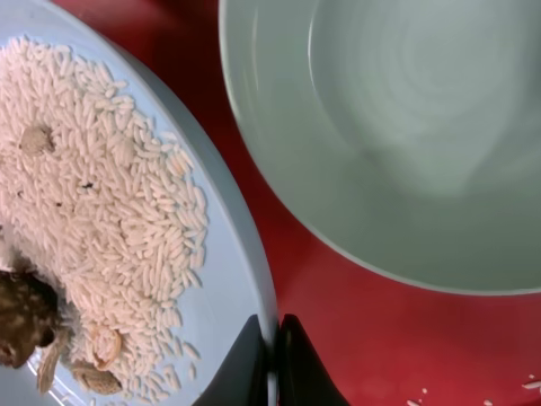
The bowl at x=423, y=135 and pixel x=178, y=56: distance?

0.090 m

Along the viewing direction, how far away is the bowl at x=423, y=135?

0.123 m

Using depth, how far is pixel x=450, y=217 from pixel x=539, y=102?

0.044 m

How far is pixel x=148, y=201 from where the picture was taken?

0.116 m

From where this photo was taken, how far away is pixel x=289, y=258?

0.148 m

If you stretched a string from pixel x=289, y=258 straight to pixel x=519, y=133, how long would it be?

0.091 m

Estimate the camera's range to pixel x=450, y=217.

0.116 m

